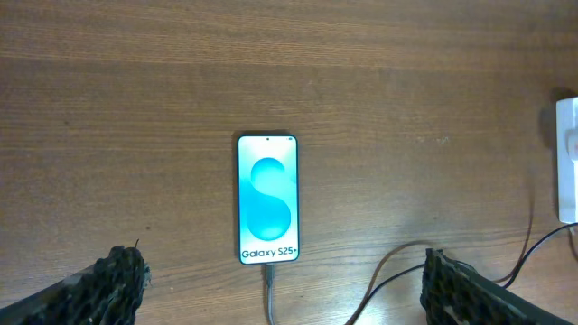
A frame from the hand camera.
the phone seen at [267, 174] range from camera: 36 centimetres.
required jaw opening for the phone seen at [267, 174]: 7 centimetres.
